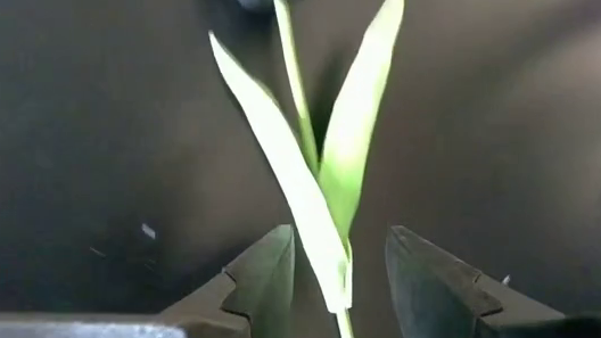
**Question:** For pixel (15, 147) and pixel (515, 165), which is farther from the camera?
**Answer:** Pixel (515, 165).

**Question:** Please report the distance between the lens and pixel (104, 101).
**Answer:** Around 109 mm.

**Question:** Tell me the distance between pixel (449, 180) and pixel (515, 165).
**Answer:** Around 44 mm.

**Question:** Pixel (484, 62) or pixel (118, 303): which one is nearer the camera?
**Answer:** Pixel (118, 303).

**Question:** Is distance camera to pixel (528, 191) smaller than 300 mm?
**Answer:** Yes.

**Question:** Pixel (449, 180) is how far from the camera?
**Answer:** Around 157 mm.

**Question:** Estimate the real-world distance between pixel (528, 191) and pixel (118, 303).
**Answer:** Around 181 mm.

